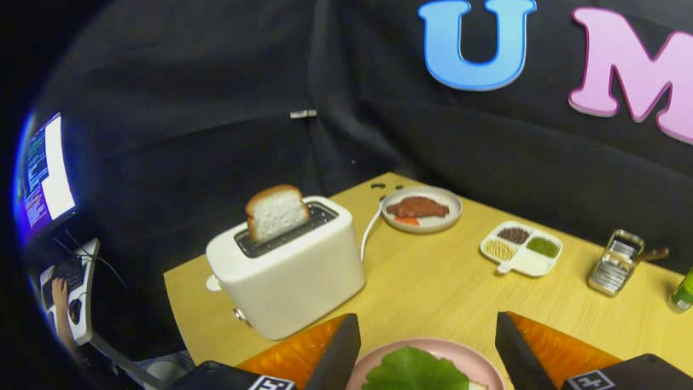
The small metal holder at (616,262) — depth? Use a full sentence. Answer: Measured from the camera, the small metal holder at (616,262) is 0.300 meters away.
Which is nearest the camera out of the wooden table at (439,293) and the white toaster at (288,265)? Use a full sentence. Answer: Out of the wooden table at (439,293) and the white toaster at (288,265), closest to the camera is the white toaster.
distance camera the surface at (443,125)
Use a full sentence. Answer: The distance between the lens and the surface at (443,125) is 0.711 meters.
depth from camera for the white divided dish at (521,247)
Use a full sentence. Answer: The camera sees the white divided dish at (521,247) at a depth of 0.458 meters.
